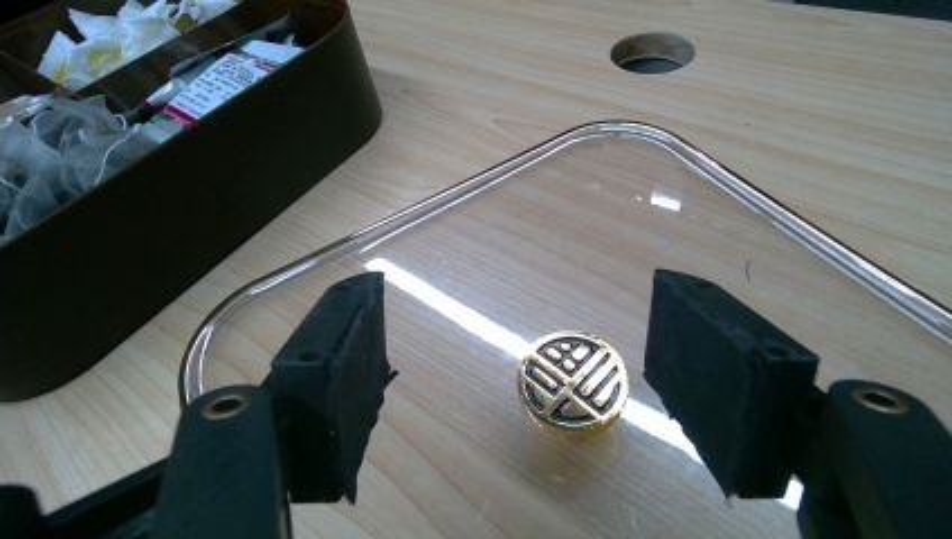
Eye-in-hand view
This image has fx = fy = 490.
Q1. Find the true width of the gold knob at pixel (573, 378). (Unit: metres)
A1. 0.033

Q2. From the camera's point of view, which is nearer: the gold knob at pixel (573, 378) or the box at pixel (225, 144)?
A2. gold knob

